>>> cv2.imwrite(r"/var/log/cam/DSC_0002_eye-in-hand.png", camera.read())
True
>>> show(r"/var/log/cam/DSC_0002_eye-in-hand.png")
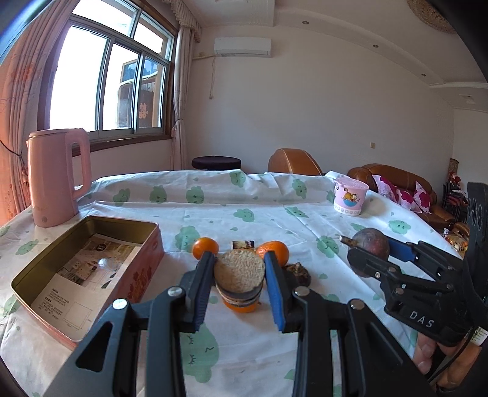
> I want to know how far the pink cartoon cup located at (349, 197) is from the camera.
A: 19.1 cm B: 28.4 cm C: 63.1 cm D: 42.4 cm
D
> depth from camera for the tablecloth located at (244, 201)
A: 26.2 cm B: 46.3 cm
B
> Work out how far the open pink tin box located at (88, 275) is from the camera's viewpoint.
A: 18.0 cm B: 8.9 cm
A
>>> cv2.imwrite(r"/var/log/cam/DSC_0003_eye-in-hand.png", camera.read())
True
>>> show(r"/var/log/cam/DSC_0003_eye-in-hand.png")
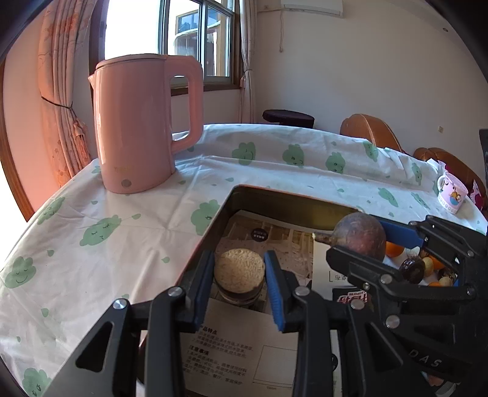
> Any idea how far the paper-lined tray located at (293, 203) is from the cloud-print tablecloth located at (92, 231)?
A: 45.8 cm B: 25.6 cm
B
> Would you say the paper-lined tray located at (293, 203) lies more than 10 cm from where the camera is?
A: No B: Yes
B
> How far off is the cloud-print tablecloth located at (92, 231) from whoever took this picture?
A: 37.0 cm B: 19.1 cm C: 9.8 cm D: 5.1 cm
B
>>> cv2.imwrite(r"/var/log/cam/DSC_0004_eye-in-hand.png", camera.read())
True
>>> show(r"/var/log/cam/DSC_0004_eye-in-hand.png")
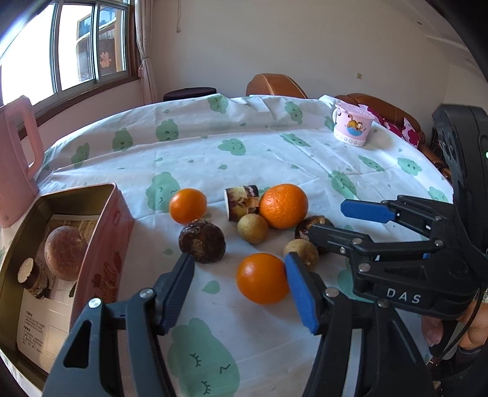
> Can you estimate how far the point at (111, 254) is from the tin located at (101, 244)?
1.6 cm
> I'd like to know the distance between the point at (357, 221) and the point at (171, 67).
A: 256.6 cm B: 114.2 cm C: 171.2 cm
A
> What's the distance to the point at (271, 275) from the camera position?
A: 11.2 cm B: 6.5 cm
A
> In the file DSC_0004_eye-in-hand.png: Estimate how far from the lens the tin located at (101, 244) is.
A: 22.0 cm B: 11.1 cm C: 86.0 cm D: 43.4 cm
B
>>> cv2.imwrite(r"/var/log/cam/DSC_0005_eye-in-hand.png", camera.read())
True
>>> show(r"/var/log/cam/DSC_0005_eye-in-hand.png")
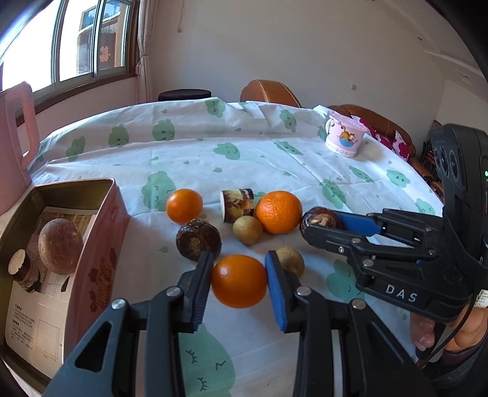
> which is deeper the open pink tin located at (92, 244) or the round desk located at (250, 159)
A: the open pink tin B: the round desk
B
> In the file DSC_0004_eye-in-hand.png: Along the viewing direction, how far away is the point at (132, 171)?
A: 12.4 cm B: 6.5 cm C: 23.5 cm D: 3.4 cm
C
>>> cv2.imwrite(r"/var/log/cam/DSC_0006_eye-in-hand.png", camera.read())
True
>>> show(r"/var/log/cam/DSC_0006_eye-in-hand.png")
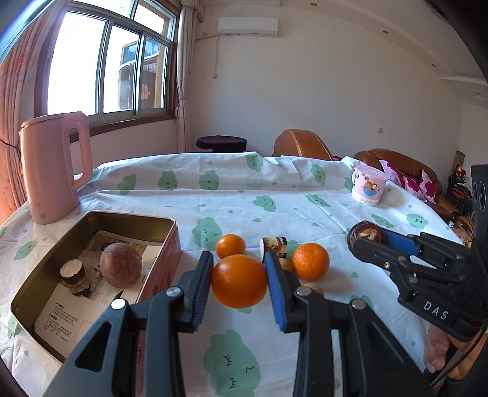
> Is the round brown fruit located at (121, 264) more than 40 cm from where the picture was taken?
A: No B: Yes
A
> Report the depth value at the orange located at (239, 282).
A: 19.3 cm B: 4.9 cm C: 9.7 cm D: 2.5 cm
C
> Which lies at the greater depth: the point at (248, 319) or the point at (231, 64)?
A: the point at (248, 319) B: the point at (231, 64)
B
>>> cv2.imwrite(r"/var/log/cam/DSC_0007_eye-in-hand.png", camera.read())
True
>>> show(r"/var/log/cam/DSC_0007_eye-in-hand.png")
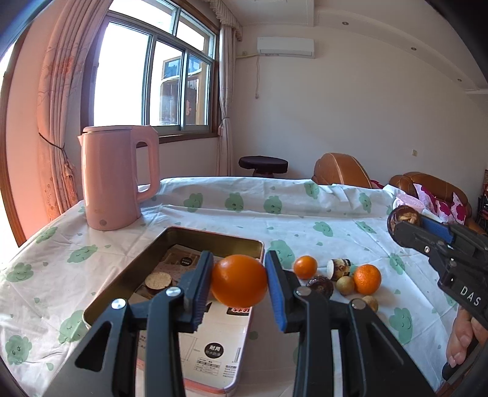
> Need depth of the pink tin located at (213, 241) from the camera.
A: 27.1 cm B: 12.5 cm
A
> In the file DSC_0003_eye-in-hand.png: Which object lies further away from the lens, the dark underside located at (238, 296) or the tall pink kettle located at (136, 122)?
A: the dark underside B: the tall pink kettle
B
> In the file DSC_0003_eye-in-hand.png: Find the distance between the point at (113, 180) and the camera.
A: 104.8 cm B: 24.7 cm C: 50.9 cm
B
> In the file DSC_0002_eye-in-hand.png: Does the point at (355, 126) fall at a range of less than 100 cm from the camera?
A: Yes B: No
B
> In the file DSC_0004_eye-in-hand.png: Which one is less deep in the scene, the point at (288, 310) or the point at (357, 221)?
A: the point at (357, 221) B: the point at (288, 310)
B
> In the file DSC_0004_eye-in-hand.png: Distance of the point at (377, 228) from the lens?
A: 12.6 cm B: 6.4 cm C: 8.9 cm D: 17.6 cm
D
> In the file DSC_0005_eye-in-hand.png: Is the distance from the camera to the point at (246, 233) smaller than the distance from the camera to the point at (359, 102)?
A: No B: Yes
B
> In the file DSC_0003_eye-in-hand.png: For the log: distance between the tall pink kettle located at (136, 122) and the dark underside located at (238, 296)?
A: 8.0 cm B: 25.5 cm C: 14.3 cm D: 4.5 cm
B
